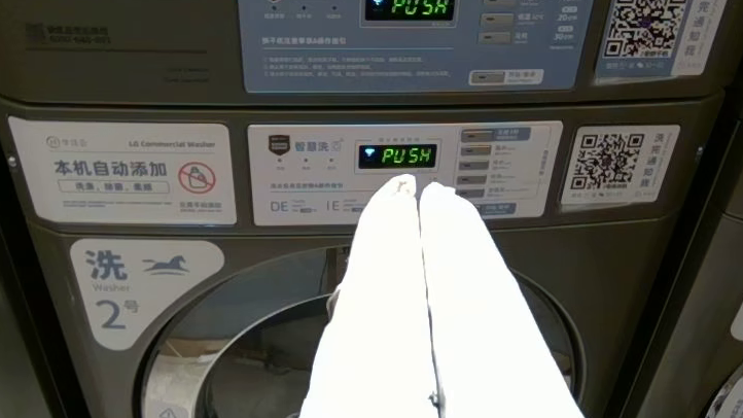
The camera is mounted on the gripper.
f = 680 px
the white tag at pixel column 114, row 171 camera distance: 24 inches
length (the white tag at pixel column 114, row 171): 7 inches
